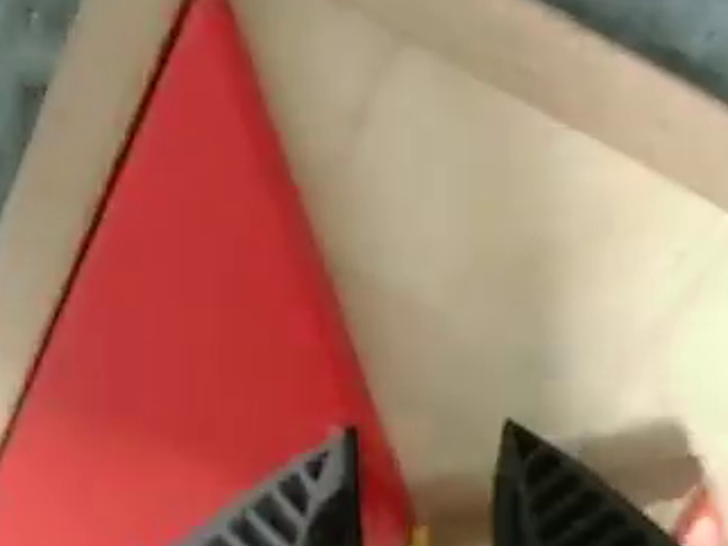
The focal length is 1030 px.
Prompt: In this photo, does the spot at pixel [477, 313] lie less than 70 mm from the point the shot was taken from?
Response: No.

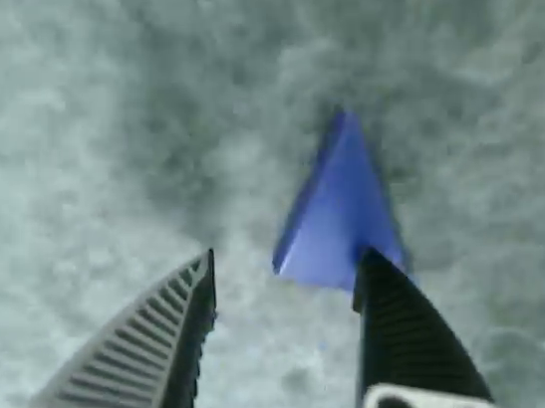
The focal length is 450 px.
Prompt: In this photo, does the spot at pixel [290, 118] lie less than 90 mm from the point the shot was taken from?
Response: No.

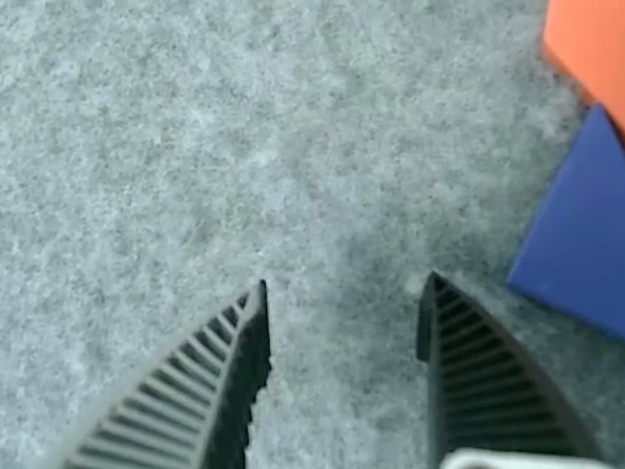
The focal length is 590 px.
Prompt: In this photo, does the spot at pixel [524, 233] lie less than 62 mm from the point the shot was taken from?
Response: No.

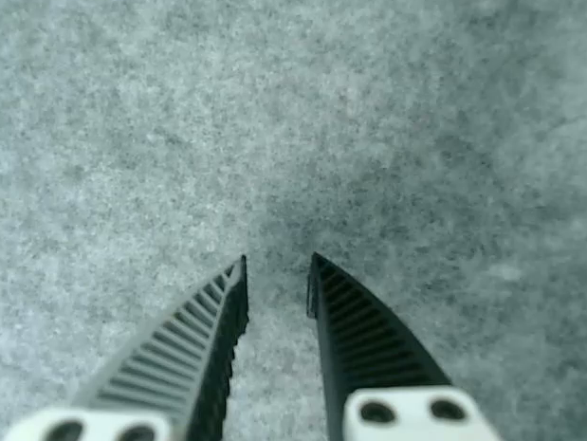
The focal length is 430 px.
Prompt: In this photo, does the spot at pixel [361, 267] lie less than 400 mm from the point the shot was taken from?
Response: Yes.

